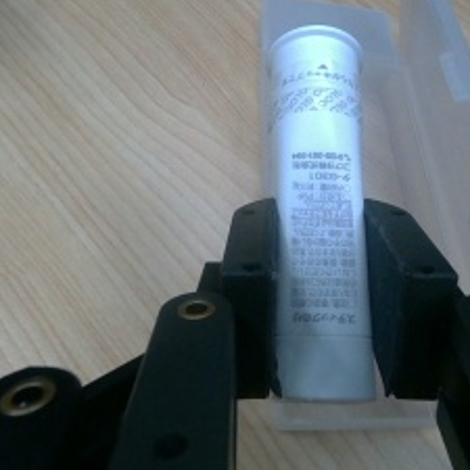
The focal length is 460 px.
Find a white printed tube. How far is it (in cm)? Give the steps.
Pixel: (314, 115)
Endpoints: (280, 215), (362, 212)
Size in the image = sqrt((362 - 280)^2 + (215 - 212)^2) = 82 px
Actual size ≈ 1.8 cm
Distance = focal length * actual size / size in the image = 460 * 1.8 / 82 = 10.1 cm
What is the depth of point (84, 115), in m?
0.206
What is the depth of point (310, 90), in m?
0.111
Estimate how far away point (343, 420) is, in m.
0.156
